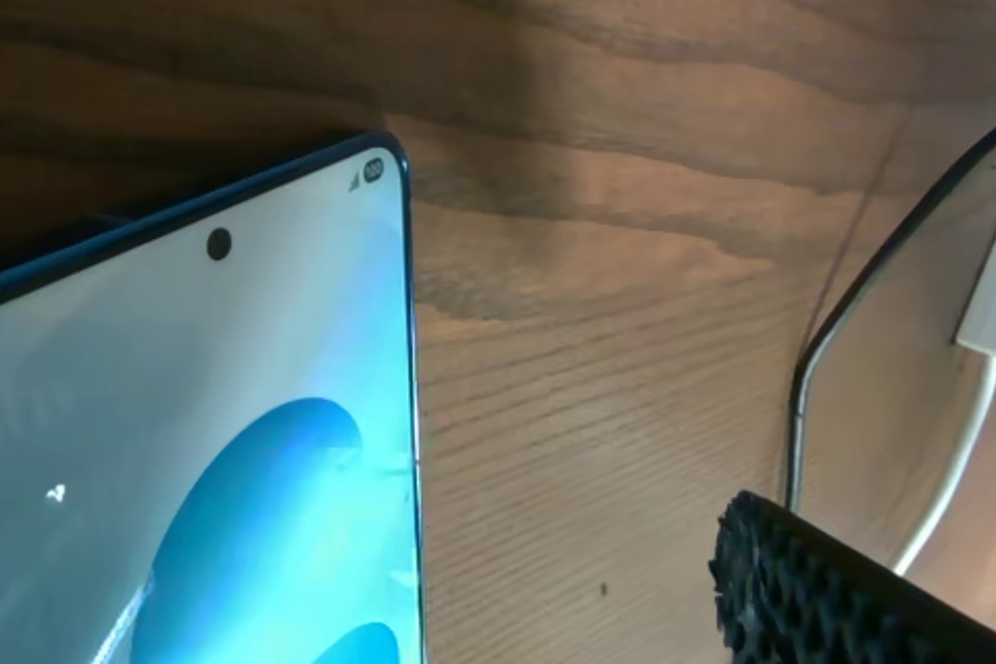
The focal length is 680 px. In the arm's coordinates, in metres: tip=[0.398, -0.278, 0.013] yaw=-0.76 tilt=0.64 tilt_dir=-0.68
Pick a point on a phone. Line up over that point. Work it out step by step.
Phone: pixel (96, 448)
Going straight down, the gripper lands at: (348, 466)
Error right in the picture ≈ -0.035 m
Error up in the picture ≈ 0.021 m
Picture right, in the arm's axes = (cos(yaw), sin(yaw)) = (cos(-0.76), sin(-0.76)) = (0.725, -0.689)
Picture up, in the arm's axes = (-sin(yaw), cos(yaw)) = (0.689, 0.725)
Move = error right × picture right + error up × picture up = -0.035 × (0.725, -0.689) + 0.021 × (0.689, 0.725) = (-0.011, 0.039) m
Target = tip + move = (0.398, -0.278) + (-0.011, 0.039) = (0.387, -0.239) m
Distance to move = √((-0.011)² + 0.039²) = 0.041 m
Lined up before moving (within 0.02 m)? 0.041 ≥ 0.02, so no
